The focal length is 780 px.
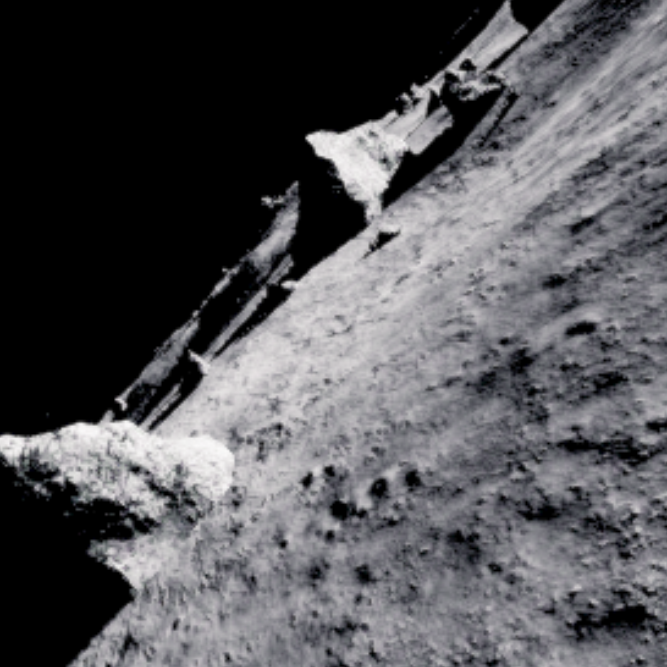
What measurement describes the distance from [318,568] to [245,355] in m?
30.8

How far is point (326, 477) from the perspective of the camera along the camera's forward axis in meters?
17.0

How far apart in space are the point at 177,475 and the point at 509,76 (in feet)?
164

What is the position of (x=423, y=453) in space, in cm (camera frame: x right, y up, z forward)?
(163, -220, 1382)

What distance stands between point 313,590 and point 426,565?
301cm

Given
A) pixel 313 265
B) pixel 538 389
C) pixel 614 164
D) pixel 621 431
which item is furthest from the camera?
pixel 313 265

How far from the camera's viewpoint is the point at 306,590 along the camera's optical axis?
43.3ft

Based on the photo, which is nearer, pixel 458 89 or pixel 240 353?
pixel 240 353

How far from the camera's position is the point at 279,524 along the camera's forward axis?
16.8 metres

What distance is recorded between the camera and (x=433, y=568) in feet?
34.4

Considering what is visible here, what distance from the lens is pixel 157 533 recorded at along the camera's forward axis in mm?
21462

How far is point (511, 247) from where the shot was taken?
20.2 metres

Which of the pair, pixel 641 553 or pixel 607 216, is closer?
pixel 641 553

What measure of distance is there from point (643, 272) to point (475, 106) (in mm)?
50959

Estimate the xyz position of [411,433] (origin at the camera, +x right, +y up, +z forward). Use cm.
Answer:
(152, -201, 1501)

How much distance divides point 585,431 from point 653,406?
41.8 inches

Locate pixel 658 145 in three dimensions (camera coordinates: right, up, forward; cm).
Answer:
(669, 374, 1669)

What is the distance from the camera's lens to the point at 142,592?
66.4 ft

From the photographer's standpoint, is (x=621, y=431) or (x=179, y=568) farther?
(x=179, y=568)

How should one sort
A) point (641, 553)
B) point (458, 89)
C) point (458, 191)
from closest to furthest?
point (641, 553) → point (458, 191) → point (458, 89)

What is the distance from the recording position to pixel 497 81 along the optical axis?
60.7 m

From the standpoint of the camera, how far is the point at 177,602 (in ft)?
58.3

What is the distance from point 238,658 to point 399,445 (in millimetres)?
4971
